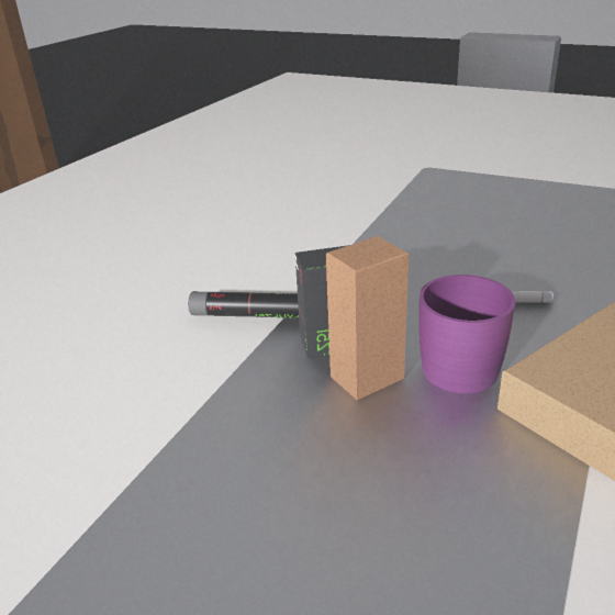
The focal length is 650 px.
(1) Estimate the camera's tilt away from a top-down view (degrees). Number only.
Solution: 58
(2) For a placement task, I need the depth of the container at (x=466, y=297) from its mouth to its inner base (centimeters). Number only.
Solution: 5
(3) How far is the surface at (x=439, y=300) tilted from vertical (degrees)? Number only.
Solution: 2
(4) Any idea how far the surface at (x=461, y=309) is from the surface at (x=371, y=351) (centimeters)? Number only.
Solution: 8
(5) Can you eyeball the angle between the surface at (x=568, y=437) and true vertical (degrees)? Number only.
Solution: 0
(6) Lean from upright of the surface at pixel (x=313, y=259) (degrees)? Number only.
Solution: 90
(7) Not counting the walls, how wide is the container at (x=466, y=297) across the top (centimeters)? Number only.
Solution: 5
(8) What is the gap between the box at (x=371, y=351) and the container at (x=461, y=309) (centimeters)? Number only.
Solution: 1
